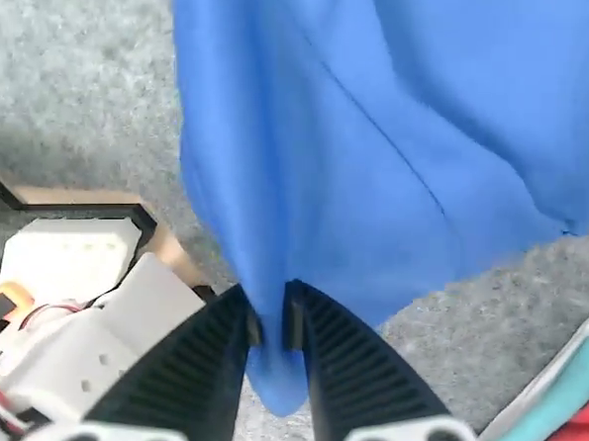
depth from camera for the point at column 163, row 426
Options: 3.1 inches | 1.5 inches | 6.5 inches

3.1 inches

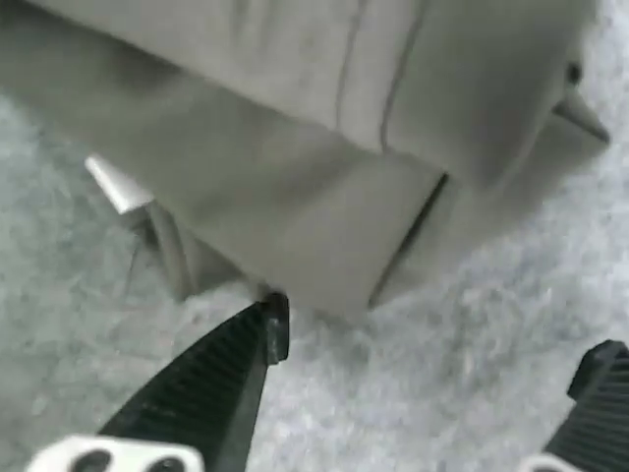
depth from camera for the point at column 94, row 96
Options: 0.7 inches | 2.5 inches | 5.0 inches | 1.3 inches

5.0 inches

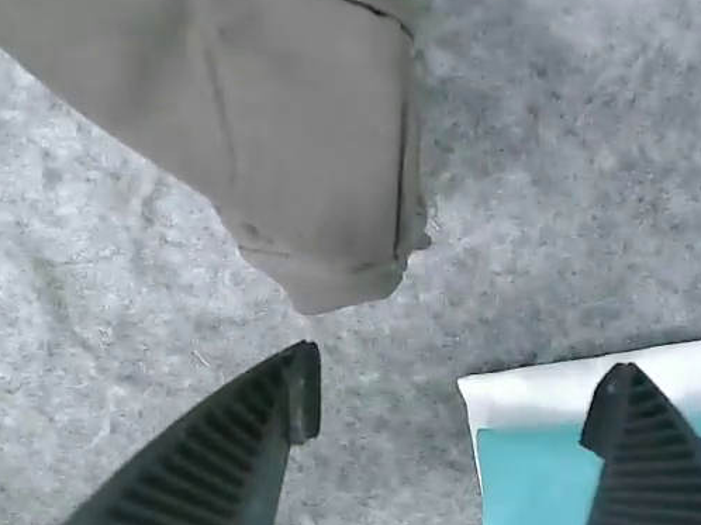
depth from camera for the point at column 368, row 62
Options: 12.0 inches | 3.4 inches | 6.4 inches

6.4 inches

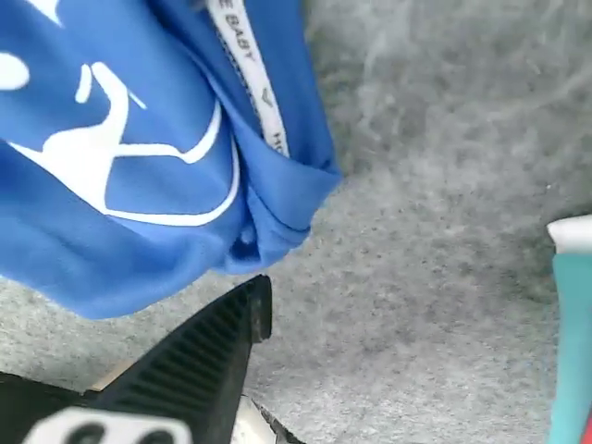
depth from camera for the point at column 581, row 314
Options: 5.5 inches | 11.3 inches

5.5 inches

